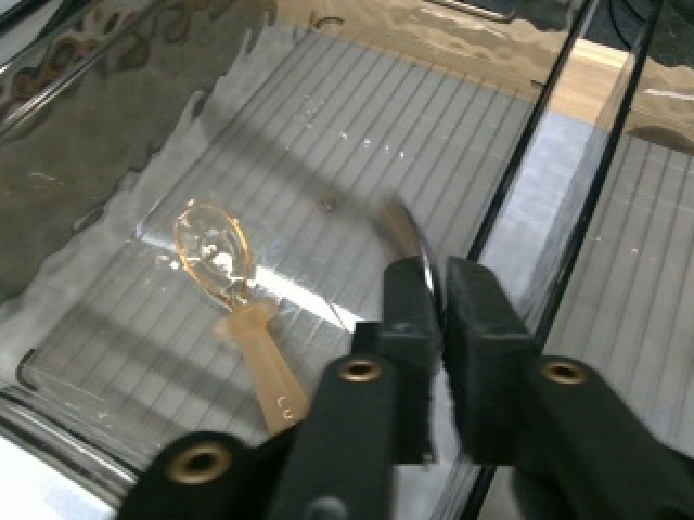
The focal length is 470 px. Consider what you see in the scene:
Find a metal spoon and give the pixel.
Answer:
(410,245)

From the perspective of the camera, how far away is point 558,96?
0.245 metres

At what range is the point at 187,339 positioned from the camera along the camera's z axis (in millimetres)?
201

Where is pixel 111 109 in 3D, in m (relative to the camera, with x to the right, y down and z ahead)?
(-0.093, -0.060, 0.196)

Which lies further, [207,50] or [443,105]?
[443,105]

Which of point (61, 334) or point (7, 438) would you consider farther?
point (61, 334)

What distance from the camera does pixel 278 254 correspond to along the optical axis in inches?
8.52

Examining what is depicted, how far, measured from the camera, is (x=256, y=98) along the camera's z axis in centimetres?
26.5

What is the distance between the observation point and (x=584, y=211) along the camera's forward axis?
0.425 ft

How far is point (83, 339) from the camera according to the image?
20.5 cm

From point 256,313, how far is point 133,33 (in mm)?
121

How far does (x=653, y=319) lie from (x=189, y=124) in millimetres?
229

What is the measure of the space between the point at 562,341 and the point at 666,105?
143mm

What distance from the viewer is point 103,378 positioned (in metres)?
0.196

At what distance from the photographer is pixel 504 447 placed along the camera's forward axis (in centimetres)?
7.1

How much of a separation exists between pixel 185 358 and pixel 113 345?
32mm

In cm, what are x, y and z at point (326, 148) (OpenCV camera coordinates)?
(-1.0, -5.7, 24.4)

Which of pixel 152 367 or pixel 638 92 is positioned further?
pixel 638 92
